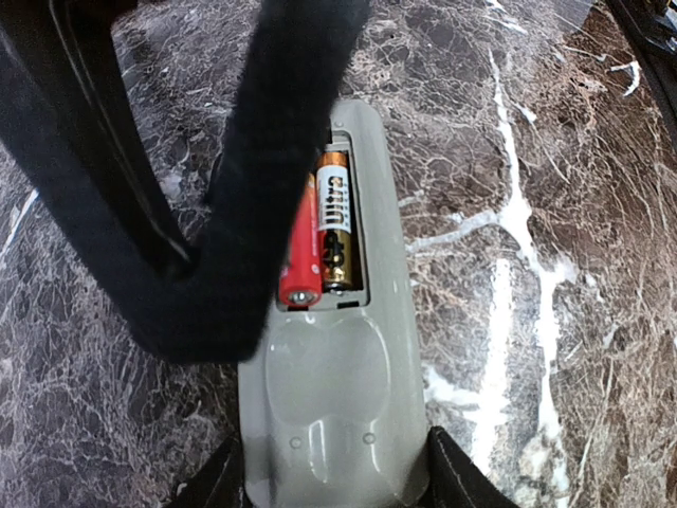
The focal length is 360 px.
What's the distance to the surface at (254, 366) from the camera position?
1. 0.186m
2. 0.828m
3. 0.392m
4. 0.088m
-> 4
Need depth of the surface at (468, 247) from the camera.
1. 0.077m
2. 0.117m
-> 2
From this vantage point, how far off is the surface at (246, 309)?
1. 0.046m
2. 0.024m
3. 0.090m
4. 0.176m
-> 1
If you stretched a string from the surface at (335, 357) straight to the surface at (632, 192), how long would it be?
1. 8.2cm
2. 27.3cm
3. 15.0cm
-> 3
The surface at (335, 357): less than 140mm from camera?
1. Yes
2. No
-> 1
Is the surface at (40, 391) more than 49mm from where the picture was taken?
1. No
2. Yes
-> 2
